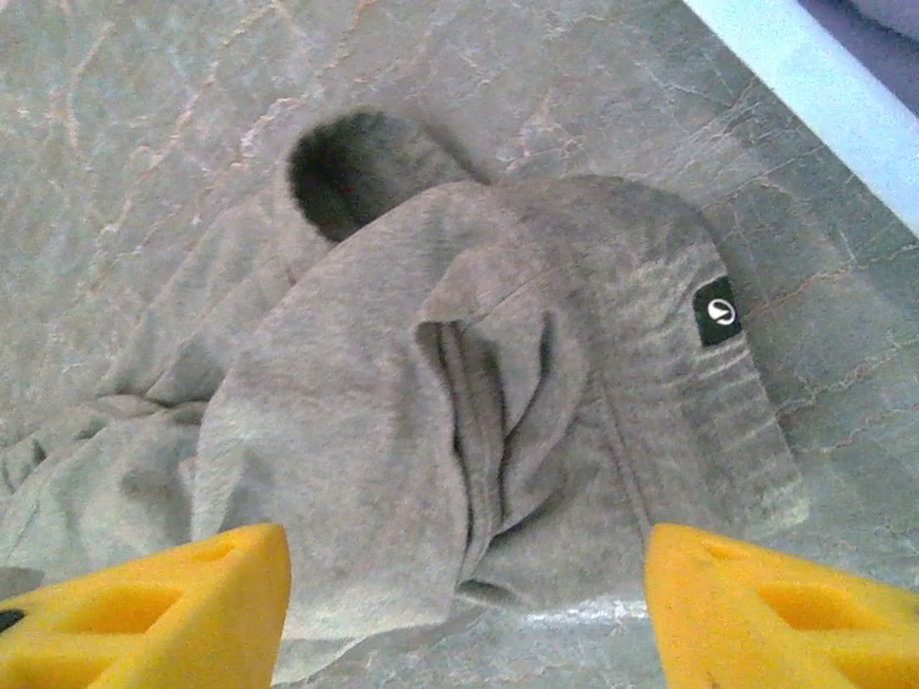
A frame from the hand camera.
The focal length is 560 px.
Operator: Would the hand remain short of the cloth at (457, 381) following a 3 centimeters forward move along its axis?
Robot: yep
